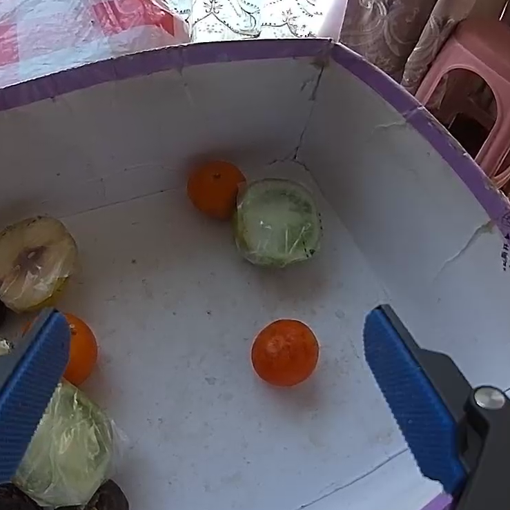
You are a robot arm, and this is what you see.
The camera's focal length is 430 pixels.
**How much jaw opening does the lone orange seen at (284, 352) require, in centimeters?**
3.8 cm.

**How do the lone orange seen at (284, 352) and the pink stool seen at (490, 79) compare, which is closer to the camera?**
The lone orange.

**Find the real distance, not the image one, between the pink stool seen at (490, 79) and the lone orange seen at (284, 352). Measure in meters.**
0.921 m.

